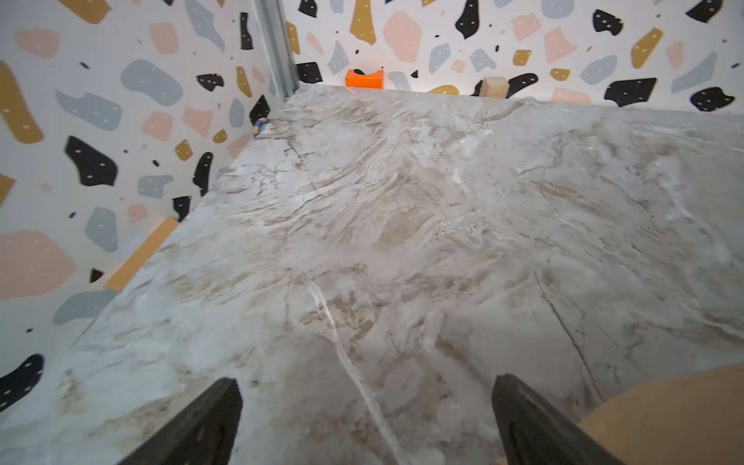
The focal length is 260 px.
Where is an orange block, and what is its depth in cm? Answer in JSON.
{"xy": [370, 81], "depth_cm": 41.4}
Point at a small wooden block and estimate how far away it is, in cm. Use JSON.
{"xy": [130, 264], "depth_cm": 25.7}
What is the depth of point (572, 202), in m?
0.254
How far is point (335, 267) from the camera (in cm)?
21.7
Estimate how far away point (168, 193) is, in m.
0.288
